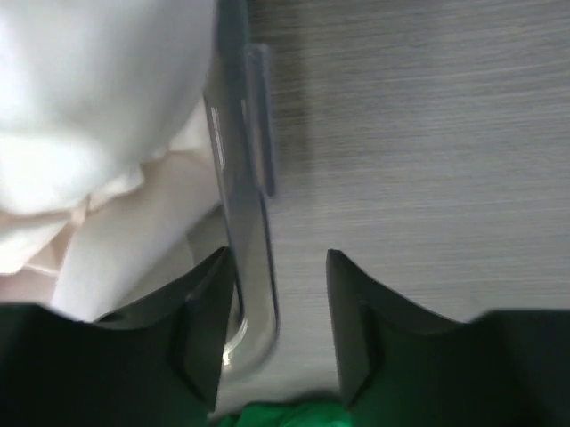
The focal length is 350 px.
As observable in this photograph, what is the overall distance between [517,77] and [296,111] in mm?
105

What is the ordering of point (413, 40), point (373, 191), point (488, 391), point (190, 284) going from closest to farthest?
point (488, 391) < point (190, 284) < point (413, 40) < point (373, 191)

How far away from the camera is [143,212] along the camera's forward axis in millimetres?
173

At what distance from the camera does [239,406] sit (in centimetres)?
28.5

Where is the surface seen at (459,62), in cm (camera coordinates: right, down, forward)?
(8.0, -7.0, 16.0)

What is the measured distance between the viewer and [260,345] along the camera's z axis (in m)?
0.250

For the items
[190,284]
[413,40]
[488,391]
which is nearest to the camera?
[488,391]

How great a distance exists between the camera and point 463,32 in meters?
0.154

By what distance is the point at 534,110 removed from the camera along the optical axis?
16.6 centimetres

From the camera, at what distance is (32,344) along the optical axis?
1.43 inches

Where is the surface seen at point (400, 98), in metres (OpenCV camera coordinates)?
(0.055, -0.056, 0.169)

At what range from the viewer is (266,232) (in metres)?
0.209

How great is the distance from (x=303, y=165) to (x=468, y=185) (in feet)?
0.293

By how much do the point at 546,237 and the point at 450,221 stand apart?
55 mm

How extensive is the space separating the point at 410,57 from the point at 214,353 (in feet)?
0.493

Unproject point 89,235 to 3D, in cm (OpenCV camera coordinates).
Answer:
(-9.2, 1.0, 16.1)

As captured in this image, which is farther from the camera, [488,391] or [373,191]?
[373,191]

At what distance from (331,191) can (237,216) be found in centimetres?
5.6

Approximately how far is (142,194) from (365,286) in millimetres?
126

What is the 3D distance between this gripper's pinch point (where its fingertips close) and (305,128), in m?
0.070

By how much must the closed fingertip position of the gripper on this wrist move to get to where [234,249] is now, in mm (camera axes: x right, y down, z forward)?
(-28, 4, 61)

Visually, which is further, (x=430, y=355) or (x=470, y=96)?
(x=470, y=96)

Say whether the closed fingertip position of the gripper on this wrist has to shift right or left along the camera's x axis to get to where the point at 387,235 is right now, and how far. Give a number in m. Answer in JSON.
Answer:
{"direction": "right", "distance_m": 0.062}

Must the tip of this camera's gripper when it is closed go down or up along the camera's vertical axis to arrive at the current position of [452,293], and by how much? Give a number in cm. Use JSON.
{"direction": "down", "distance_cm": 3.2}

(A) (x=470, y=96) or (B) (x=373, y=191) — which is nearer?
(A) (x=470, y=96)

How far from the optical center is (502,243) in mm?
199

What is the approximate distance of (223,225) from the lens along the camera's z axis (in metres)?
0.207
